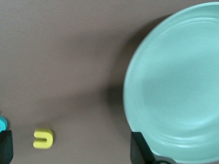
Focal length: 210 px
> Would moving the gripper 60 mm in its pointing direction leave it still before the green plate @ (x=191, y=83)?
Yes.
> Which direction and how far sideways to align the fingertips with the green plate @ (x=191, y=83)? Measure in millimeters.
I'd say 145 mm to the right.
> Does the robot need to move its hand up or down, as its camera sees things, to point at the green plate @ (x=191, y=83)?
Shift up.
